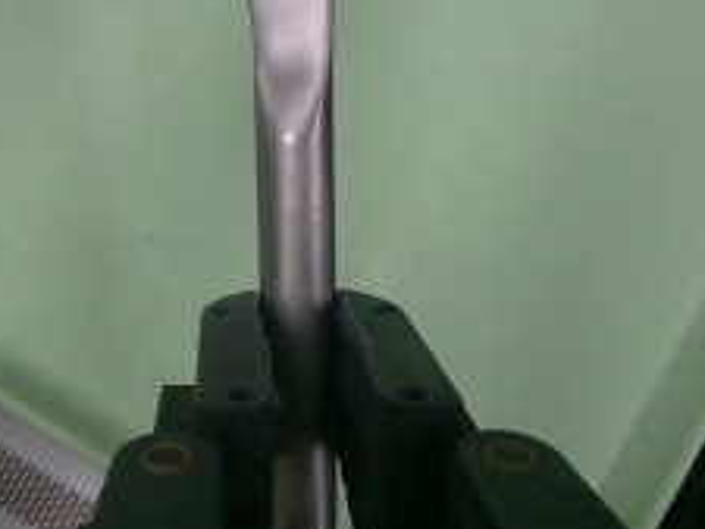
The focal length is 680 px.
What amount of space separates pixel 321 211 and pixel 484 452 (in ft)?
0.131

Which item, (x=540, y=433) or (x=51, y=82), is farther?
(x=540, y=433)

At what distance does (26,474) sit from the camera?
139mm

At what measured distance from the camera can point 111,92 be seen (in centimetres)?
15.1

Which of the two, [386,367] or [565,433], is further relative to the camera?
[565,433]

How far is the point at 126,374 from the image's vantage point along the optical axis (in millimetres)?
145

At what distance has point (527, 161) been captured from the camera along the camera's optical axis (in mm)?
177

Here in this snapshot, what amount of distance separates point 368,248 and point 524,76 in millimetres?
59

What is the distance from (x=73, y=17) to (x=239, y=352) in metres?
0.108

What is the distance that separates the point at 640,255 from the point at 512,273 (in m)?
0.034

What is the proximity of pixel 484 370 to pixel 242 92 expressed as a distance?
0.286ft

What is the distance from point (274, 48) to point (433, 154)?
0.274 feet

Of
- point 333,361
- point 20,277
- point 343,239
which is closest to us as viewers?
point 333,361

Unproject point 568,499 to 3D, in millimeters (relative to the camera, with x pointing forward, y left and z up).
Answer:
(66, -20, -22)

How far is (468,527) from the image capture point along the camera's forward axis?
0.068 meters

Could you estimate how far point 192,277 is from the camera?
0.497 ft

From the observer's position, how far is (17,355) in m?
0.138

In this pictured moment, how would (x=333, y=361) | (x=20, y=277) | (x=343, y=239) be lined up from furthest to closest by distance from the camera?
(x=343, y=239), (x=20, y=277), (x=333, y=361)

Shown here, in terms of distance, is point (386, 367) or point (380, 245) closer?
point (386, 367)

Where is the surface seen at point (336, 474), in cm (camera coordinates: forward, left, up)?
(9.8, 0.2, -3.1)

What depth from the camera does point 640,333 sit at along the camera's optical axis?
180 mm

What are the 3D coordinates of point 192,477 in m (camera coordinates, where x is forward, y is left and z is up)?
(0.064, 0.016, -0.021)

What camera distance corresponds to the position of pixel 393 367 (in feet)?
0.273
